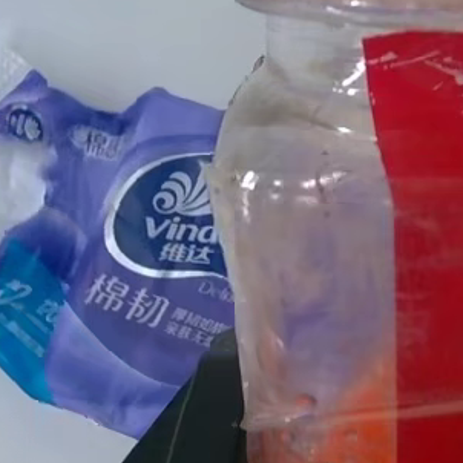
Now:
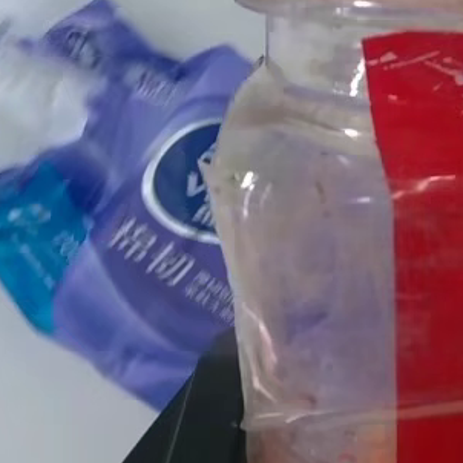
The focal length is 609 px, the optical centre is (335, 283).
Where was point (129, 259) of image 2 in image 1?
[109, 310]
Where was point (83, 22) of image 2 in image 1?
[20, 99]
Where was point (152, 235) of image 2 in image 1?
[125, 283]
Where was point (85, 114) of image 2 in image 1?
[42, 185]
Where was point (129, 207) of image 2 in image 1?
[98, 263]
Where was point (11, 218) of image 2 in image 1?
out of view
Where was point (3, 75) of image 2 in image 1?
out of view
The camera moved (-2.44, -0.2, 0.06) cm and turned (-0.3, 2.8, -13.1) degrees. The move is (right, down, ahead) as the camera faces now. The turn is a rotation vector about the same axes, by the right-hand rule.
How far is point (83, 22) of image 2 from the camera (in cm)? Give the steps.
Same point in image 1: (20, 99)
Lens distortion: too large to triangulate
Estimated depth ~ 29.9 cm
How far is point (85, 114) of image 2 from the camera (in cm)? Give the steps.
Same point in image 1: (42, 185)
Lens distortion: small
Corrected for the turn = (42, 185) rotated by (0.3, -2.8, 13.1) degrees = (36, 110)
Parallax in x = 36 - 85 = -49 px
Pixels from centre = 36 - 335 = -299 px
Depth = (focal length * move right - pixels from centre * move ahead) / parallax = (609 * (-2.44) - (-299) * 0.06) / (-49) = (-1485.96 - (-17.94)) / (-49) = -1468.02 / (-49) = 30.0 cm
